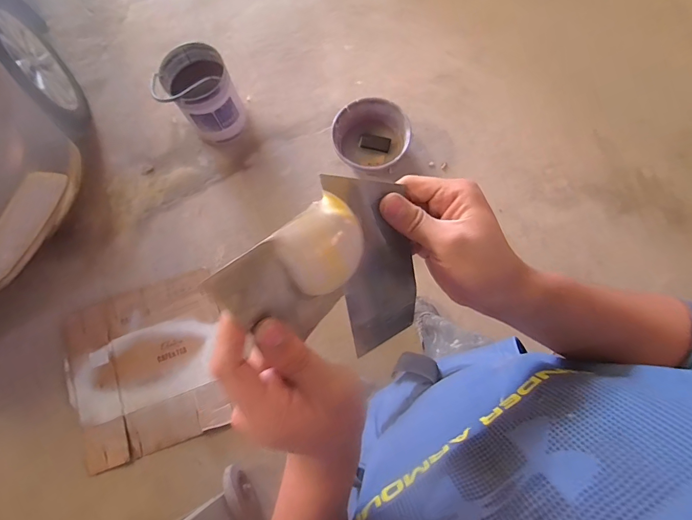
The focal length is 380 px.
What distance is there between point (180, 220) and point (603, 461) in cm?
187.9

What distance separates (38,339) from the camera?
1.739m

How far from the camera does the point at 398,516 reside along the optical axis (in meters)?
0.292

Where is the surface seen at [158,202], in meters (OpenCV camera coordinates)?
(-0.927, -0.283, 1.883)

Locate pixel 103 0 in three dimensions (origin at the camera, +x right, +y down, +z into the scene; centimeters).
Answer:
(-139.6, -148.9, 217.5)

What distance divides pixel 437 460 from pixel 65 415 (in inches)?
73.85

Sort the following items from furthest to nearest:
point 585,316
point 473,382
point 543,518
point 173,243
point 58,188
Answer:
point 173,243 → point 58,188 → point 473,382 → point 585,316 → point 543,518

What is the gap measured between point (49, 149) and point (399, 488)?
6.054 ft

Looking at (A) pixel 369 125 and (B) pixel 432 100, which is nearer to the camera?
(A) pixel 369 125

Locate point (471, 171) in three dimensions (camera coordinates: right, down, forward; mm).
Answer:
(650, -456, 1965)

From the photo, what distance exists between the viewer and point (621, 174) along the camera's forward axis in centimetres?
179.2

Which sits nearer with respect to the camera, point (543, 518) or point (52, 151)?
point (543, 518)

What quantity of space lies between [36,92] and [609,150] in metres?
2.544

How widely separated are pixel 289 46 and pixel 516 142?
1.299 meters

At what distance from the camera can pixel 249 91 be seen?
189.8 centimetres

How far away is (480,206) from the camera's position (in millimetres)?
292

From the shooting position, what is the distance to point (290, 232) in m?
0.233

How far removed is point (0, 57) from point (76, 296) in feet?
3.354

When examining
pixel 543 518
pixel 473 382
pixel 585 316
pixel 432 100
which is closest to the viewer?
pixel 543 518

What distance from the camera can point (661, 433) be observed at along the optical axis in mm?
252

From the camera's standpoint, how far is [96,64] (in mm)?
1976

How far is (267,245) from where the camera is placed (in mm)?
223

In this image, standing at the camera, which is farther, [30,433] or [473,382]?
[30,433]
